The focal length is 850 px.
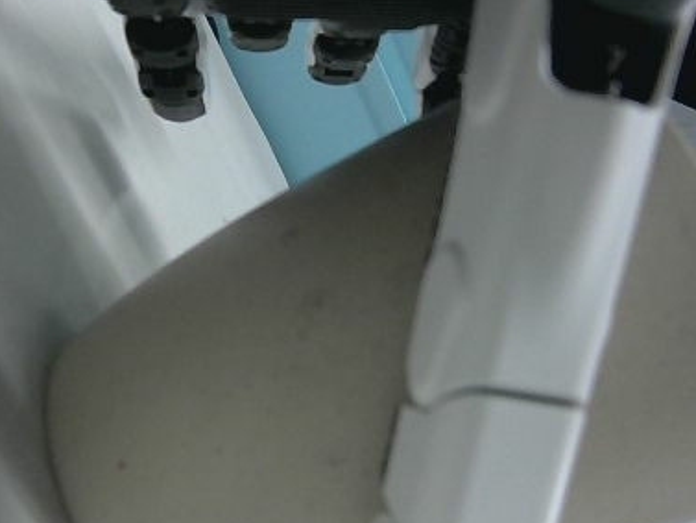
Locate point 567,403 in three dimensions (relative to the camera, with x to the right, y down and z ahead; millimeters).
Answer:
(23, 15, 96)

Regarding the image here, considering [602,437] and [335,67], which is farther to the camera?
[335,67]

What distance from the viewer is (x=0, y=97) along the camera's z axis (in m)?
0.185

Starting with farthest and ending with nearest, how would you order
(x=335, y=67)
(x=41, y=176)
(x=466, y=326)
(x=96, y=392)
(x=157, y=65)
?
(x=335, y=67) > (x=157, y=65) > (x=41, y=176) > (x=96, y=392) > (x=466, y=326)

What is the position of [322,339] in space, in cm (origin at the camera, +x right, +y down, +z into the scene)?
(-0.4, 1.2, 13.4)

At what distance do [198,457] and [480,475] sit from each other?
58 mm

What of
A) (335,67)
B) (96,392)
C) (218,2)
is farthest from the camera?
(335,67)

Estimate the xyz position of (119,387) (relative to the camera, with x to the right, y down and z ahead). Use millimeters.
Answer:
(-39, 22, 144)

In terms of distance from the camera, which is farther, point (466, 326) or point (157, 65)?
point (157, 65)

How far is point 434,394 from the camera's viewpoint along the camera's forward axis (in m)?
0.111

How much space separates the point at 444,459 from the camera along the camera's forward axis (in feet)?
0.322

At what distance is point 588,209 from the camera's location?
91mm

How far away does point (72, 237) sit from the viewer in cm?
19.3

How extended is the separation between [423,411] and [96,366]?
6.5 centimetres

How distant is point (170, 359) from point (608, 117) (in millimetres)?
83

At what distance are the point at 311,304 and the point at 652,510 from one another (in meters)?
0.064

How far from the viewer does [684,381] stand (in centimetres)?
13.1

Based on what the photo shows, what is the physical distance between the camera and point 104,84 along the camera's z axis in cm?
26.1

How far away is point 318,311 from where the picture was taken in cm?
13.4

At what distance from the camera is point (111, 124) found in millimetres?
254

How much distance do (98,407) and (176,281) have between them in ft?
0.084

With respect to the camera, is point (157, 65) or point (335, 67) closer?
point (157, 65)
